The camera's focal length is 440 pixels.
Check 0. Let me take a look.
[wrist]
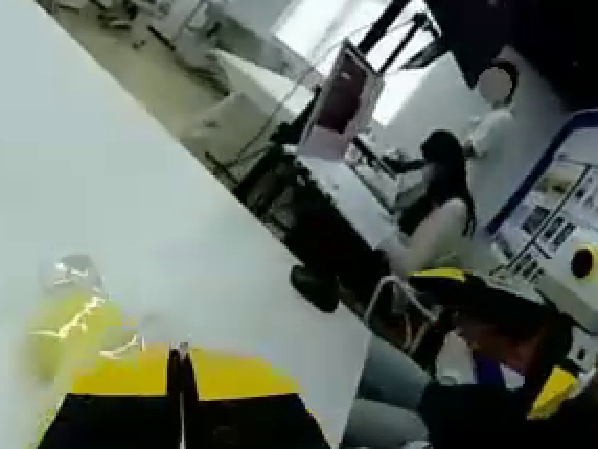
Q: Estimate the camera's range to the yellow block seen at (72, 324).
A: 27.9 cm.
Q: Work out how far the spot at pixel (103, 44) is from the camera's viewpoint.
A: 345.5 cm.
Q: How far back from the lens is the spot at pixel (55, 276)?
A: 34.3 cm.
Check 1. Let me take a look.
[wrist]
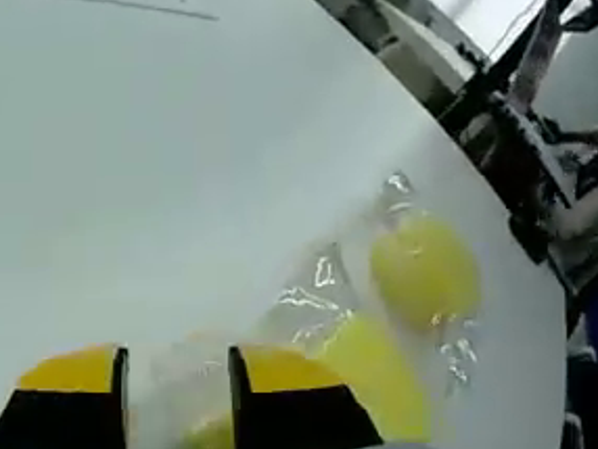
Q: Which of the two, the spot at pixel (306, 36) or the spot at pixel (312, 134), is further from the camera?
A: The spot at pixel (306, 36).
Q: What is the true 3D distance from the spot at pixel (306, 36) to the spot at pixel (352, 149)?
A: 24.8 cm.
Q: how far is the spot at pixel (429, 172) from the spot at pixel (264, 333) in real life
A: 38.7 cm.
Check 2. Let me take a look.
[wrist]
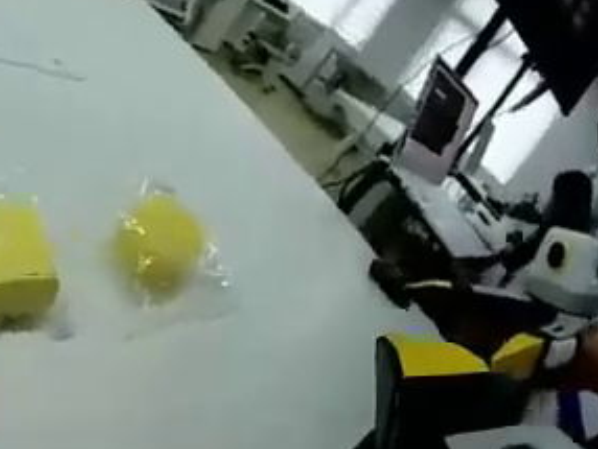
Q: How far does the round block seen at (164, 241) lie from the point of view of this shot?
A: 36.4 cm.
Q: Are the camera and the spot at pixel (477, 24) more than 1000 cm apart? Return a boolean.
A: False
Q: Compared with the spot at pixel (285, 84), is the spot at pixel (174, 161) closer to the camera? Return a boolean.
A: True
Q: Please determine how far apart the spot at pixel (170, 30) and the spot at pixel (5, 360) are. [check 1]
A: 30.0 cm.
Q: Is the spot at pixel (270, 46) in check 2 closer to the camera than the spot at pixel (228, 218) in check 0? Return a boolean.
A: False
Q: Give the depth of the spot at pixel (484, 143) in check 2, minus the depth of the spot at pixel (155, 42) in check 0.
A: -297.9 cm.
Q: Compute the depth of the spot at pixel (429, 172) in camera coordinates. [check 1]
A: 53.2 cm.
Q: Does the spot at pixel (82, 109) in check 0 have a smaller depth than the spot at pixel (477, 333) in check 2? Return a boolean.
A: False
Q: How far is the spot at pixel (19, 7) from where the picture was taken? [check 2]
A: 56.0 cm.
